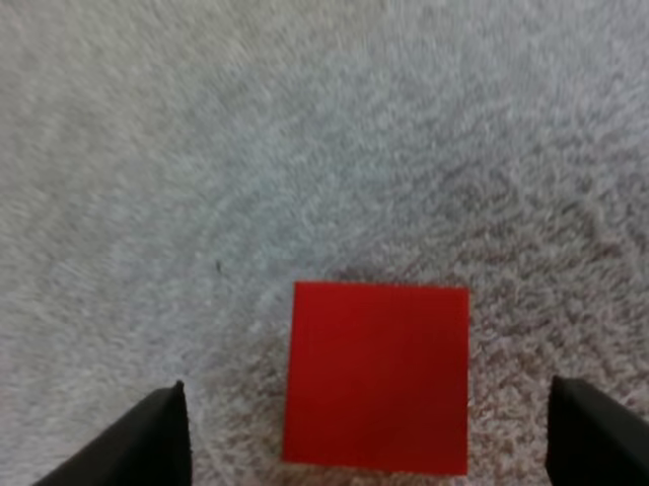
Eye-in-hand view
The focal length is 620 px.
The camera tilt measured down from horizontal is 76 degrees.
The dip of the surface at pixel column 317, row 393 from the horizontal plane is 2 degrees.
